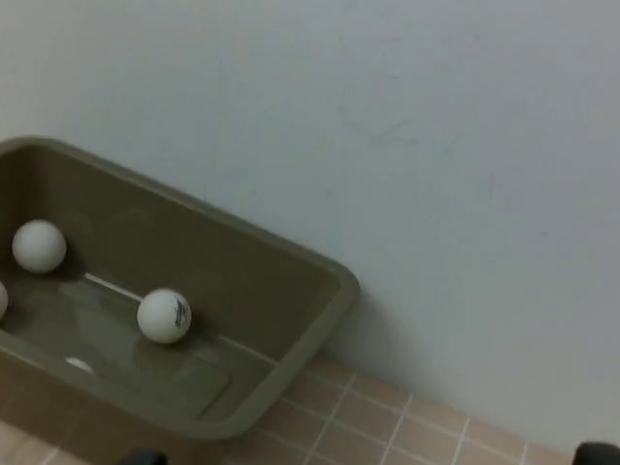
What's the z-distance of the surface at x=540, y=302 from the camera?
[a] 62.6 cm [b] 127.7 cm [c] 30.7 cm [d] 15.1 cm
a
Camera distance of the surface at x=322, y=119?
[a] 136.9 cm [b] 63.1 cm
b
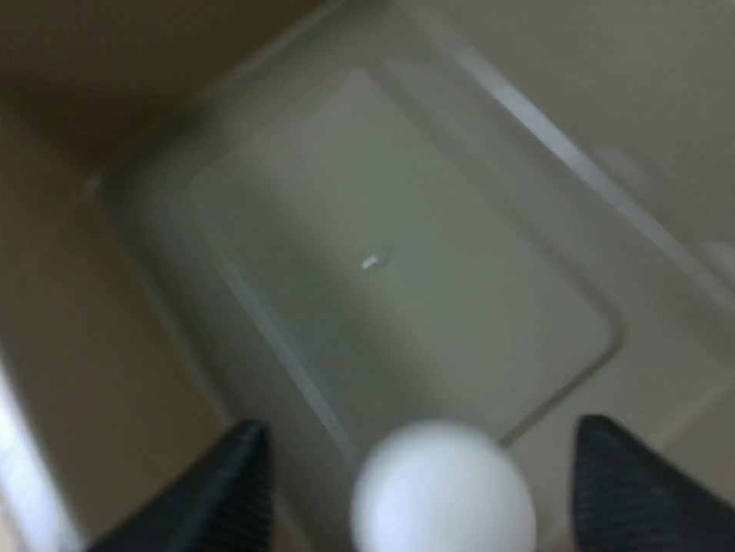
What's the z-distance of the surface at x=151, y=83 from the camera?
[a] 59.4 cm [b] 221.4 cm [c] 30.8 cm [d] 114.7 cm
c
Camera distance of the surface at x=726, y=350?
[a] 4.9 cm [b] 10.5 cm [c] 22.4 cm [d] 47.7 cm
c
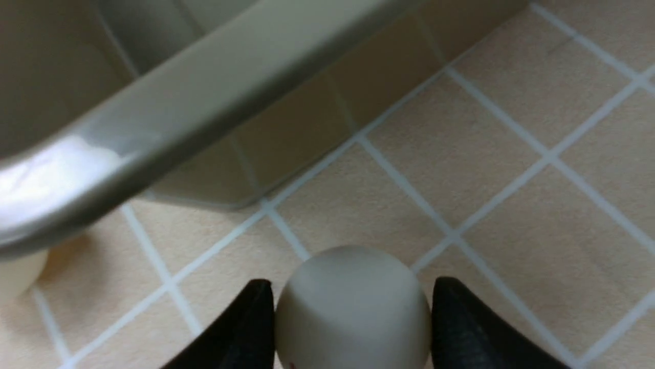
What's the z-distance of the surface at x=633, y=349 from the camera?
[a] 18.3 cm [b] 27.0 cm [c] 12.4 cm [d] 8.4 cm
c
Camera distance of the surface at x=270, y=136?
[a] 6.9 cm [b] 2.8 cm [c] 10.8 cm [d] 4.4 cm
c
